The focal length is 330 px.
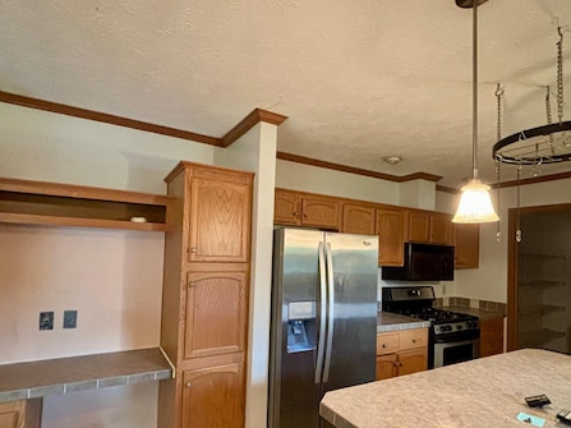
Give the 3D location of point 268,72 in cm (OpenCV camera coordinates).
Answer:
(-9, -75, 188)

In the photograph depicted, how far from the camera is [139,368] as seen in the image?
2.00 metres

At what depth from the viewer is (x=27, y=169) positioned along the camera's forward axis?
7.45 ft

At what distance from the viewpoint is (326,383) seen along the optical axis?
2.29 meters

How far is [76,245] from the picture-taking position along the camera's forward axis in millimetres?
2334

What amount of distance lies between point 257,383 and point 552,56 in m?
2.47

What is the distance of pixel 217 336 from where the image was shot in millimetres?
2117

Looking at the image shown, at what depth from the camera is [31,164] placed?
89.9 inches

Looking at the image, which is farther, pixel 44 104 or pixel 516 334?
pixel 516 334

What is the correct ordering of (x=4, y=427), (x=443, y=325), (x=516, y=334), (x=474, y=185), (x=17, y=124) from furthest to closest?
(x=516, y=334), (x=443, y=325), (x=17, y=124), (x=4, y=427), (x=474, y=185)

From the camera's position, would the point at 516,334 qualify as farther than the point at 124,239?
Yes

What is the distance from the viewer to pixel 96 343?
90.7 inches

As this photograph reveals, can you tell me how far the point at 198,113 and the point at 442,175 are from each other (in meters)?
2.86

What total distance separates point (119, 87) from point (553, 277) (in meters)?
5.85

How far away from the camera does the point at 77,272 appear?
2.32m

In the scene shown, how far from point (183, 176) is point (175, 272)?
0.63 meters

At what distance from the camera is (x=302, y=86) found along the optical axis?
6.61 ft

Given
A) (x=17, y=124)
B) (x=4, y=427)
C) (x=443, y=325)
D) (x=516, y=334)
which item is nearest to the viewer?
(x=4, y=427)

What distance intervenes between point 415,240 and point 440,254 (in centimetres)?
40

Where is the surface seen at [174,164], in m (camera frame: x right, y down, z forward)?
(-0.88, -0.38, 2.71)

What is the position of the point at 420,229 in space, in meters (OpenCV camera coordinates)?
(1.53, 0.19, 3.70)

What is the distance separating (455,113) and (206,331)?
2.21 meters

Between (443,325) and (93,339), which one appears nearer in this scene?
(93,339)
